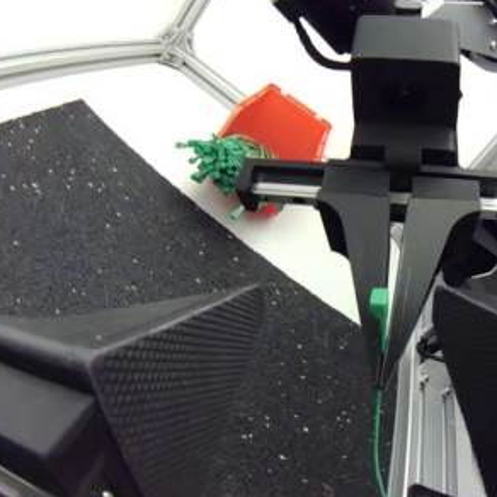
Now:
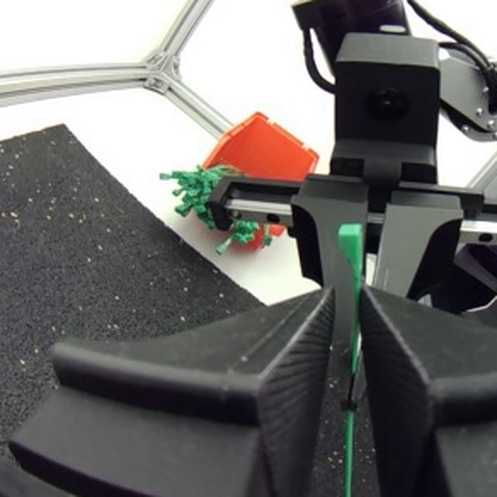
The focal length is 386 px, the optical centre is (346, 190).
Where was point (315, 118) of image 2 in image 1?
[328, 89]
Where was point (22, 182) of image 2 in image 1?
[43, 155]
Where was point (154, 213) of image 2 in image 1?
[170, 181]
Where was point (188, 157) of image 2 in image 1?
[202, 128]
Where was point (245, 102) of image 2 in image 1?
[256, 75]
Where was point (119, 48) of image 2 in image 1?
[134, 25]
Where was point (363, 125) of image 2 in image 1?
moved
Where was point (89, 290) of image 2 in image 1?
[108, 253]
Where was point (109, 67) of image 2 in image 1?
[124, 43]
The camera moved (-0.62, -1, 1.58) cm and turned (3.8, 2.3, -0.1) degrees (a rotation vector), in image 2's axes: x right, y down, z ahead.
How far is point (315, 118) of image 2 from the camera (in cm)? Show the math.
Match in image 1: (328, 89)
Lens distortion: small
Corrected for the turn = (328, 89) rotated by (-3.8, -2.3, 0.1) degrees = (313, 116)
Parallax in x = 313 - 315 = -2 px, too small to triangulate
Depth by eye ~ 79.4 cm
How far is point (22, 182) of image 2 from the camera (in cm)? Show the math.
Match in image 1: (43, 155)
Lens distortion: too large to triangulate
Depth by eye ~ 31.5 cm
